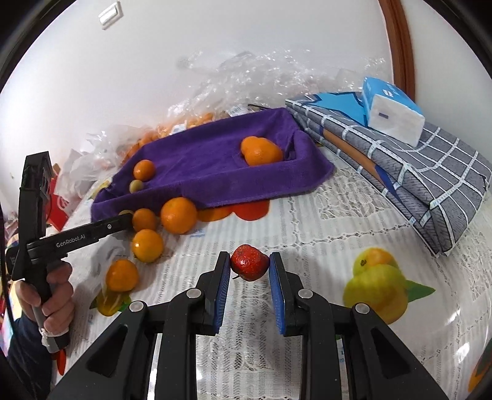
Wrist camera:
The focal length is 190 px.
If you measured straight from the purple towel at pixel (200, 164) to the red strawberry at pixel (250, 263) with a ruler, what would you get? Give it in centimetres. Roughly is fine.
22 centimetres

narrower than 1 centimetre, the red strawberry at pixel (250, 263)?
no

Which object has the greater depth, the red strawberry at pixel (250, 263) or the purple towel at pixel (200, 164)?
the purple towel

